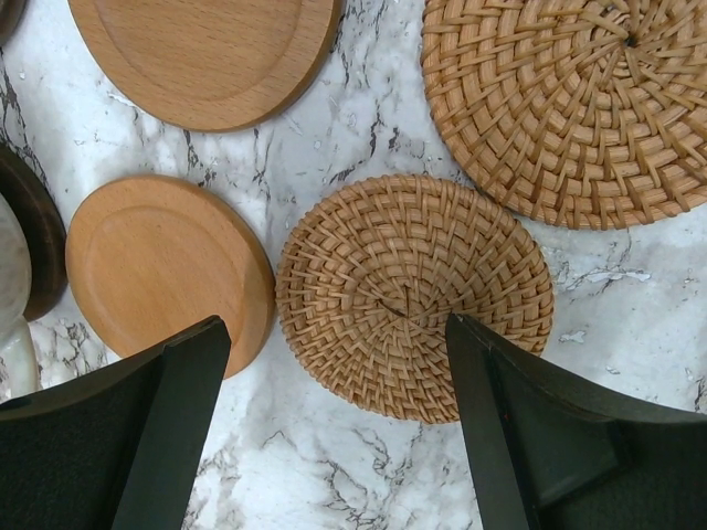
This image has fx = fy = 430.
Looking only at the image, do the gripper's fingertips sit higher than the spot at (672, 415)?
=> yes
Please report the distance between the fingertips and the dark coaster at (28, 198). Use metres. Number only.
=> 0.13
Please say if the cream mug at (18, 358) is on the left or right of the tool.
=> left
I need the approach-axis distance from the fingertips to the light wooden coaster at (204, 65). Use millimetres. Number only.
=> 56
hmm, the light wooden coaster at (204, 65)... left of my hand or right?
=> left
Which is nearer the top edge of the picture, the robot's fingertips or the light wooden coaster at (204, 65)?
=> the light wooden coaster at (204, 65)
